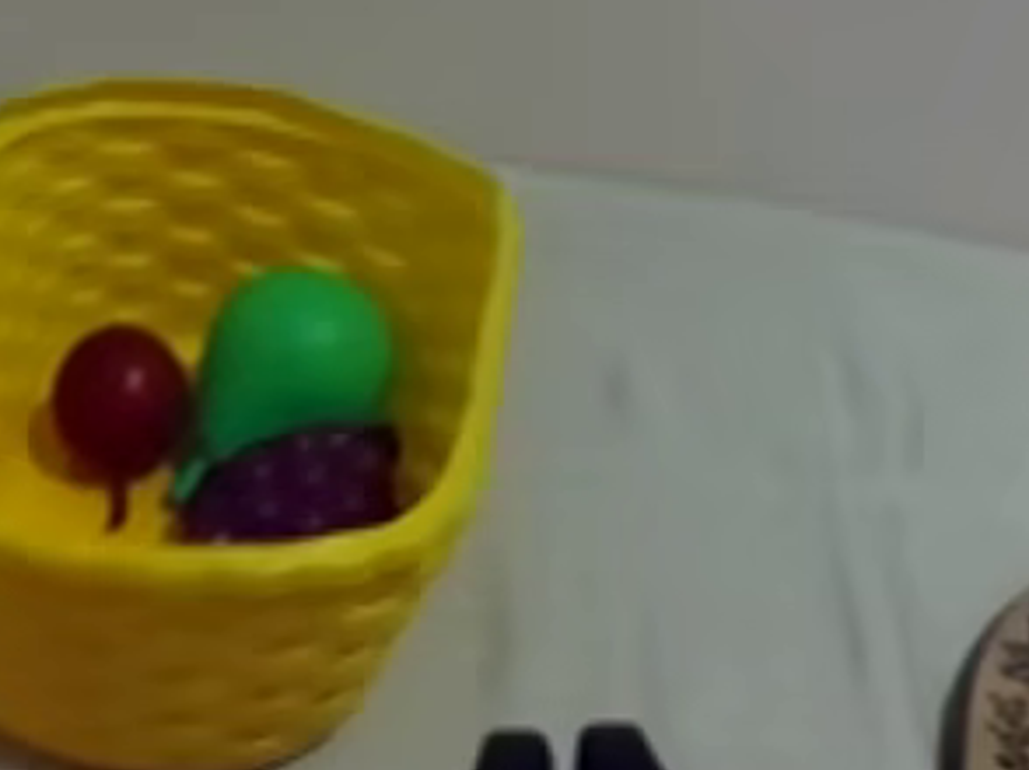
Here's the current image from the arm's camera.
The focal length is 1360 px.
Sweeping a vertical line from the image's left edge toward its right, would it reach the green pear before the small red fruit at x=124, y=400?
no
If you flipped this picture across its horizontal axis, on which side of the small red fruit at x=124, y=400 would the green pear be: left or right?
right
